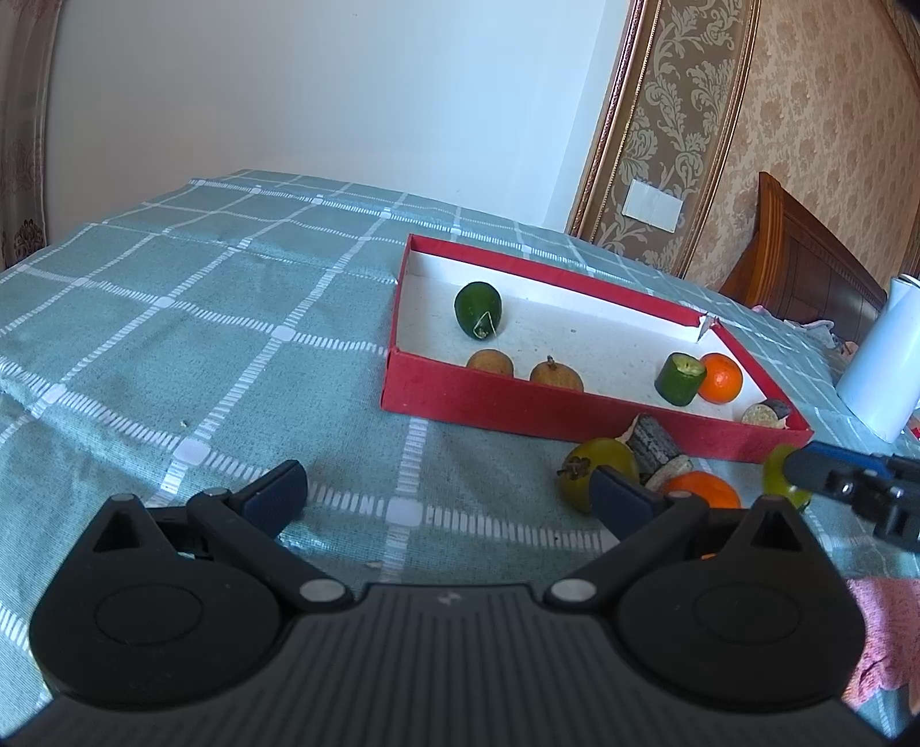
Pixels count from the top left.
(1) If an ultrasonic sensor beside the lens pinged both, which echo would return first: the green-yellow fruit near (x=595, y=452) or the orange near (x=720, y=387)?
(a) the green-yellow fruit
(b) the orange
Solution: (a)
(2) Suppose both were swapped for identical balls at the same spots. Which ball would appear tinier, the dark green fruit near (x=477, y=304) or the green-yellow fruit near (x=595, y=452)?
(a) the dark green fruit
(b) the green-yellow fruit
Solution: (a)
(3) If a horizontal line swept up the image from its bottom edge, which would it touch first, the dark green fruit near (x=477, y=304) or the green-yellow fruit near (x=595, y=452)?
(a) the dark green fruit
(b) the green-yellow fruit
Solution: (b)
